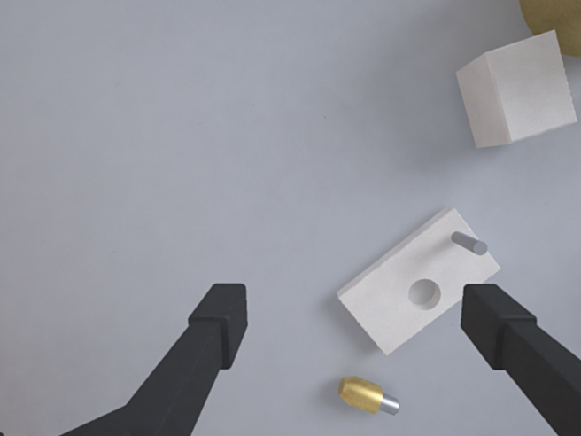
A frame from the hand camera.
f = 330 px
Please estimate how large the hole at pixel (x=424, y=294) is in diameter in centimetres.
2.0 centimeters
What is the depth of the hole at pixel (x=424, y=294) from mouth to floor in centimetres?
0.9 centimeters
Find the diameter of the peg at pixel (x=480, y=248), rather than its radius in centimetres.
0.7 centimeters
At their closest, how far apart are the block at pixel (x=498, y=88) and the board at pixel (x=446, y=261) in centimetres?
3.8 centimeters
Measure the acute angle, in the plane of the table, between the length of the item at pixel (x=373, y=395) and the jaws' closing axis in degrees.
23°
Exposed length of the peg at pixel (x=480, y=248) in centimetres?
2.7 centimeters
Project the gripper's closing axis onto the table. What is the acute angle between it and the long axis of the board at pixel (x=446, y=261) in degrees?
39°
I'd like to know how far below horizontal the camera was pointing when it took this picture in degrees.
80°
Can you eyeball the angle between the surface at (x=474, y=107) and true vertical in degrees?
0°
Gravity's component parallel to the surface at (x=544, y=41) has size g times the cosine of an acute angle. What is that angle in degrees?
89°
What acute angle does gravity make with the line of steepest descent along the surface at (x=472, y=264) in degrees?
90°
